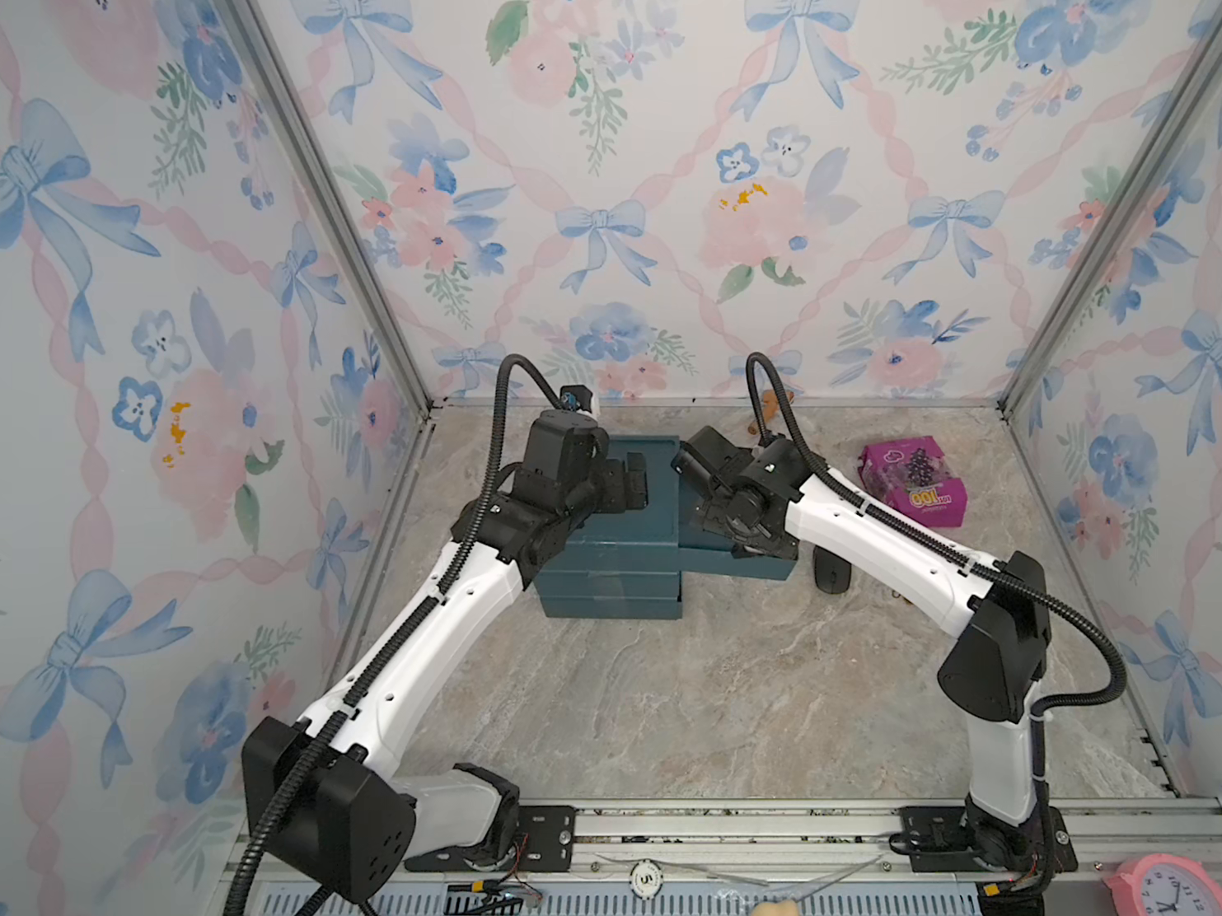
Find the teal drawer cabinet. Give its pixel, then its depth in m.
(619, 567), 0.819 m
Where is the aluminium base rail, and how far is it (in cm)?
(848, 848), 76.5 cm
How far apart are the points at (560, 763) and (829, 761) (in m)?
0.36
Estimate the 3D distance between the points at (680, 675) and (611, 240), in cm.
69.5
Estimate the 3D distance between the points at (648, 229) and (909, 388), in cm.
62.3
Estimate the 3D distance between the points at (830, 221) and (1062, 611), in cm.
72.6
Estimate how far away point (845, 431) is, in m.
1.20
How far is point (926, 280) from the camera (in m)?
1.06
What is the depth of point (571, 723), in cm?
85.1
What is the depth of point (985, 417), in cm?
123.0
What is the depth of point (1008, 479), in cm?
111.9
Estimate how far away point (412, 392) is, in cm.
122.3
